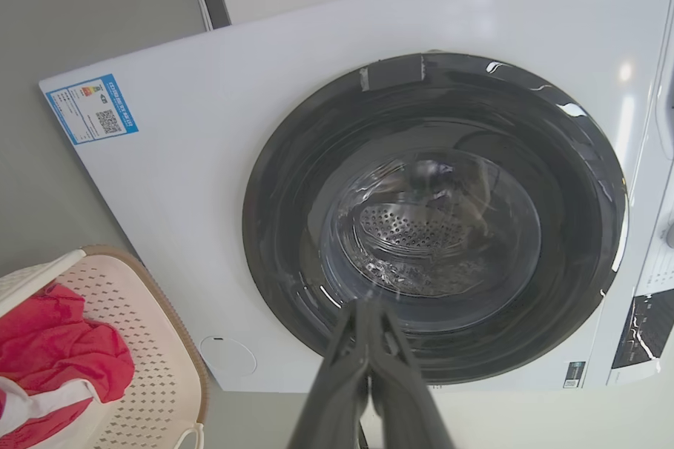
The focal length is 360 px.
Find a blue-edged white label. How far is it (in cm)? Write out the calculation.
Position in the image: (88, 104)
Opposite edges: (83, 82), (99, 139)
Size in pixels = sqrt((99 - 83)^2 + (139 - 82)^2) = 59 px
Actual size ≈ 6.8 cm
Depth = focal length * actual size / size in pixels = 360 * 6.8 / 59 = 41.5 cm
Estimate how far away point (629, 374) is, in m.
0.579
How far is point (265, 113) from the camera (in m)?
0.403
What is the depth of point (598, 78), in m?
0.334
